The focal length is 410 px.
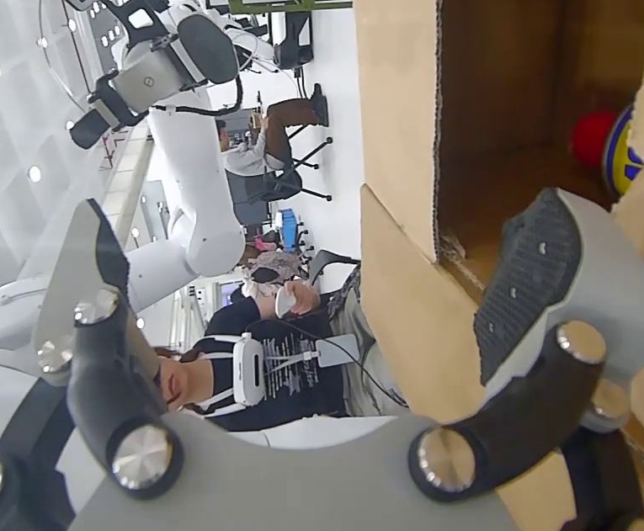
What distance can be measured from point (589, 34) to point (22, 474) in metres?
0.341

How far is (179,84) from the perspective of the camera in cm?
32.9

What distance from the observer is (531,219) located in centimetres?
9.2

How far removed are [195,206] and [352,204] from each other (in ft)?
8.455

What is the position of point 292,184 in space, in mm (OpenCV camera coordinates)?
(-282, -712, 3558)

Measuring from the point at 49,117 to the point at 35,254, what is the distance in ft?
6.197

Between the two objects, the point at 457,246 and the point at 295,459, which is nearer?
the point at 295,459

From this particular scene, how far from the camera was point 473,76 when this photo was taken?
0.280 meters

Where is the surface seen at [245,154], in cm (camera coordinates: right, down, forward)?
(-65.5, -90.9, 324.9)

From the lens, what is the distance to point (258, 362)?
1115 mm

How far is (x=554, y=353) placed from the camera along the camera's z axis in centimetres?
7.2

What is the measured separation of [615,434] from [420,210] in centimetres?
14.4

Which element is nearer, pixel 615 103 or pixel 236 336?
pixel 615 103

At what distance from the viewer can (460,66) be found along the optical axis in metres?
0.273

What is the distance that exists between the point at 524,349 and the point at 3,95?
626.4 centimetres

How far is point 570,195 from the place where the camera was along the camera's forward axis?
0.290 ft

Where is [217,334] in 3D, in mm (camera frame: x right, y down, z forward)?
(-302, 194, 1200)

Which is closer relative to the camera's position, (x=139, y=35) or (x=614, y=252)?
(x=614, y=252)

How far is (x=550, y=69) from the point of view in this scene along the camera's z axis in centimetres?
28.0

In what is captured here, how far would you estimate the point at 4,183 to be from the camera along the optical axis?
15.129 ft

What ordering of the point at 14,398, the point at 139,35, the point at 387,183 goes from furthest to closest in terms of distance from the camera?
1. the point at 14,398
2. the point at 139,35
3. the point at 387,183

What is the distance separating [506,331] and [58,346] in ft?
0.299

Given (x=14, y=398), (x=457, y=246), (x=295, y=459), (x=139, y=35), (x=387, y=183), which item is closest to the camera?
(x=295, y=459)
